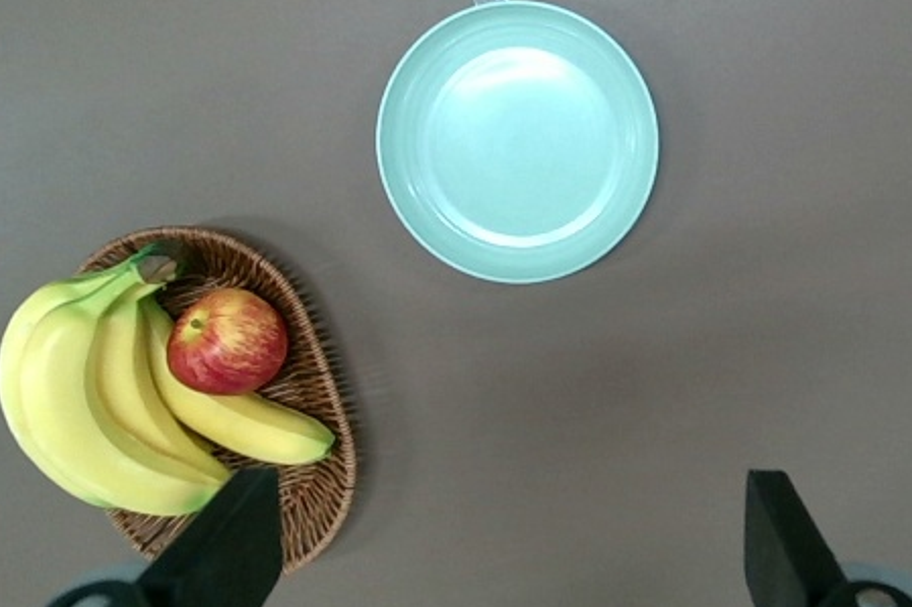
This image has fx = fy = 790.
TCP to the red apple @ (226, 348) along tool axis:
14.1 in
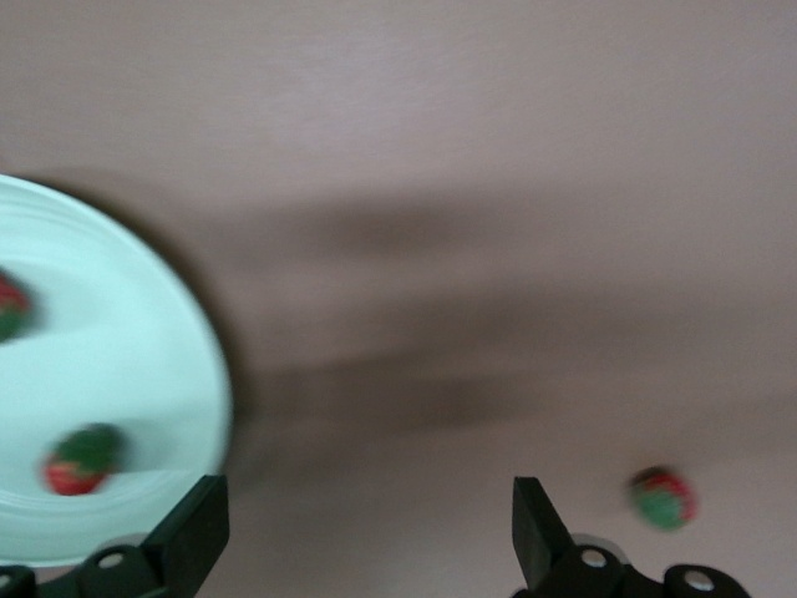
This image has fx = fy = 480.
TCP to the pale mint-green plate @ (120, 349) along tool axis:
3.0 in
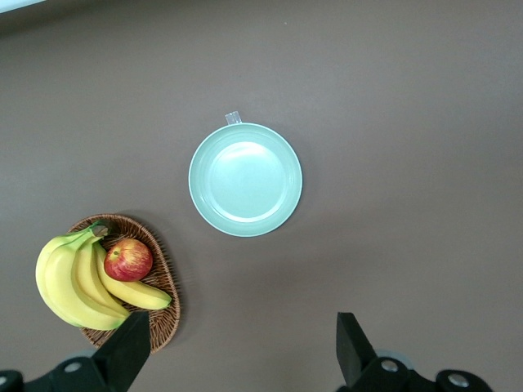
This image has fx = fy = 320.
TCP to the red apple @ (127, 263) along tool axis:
14.1 in
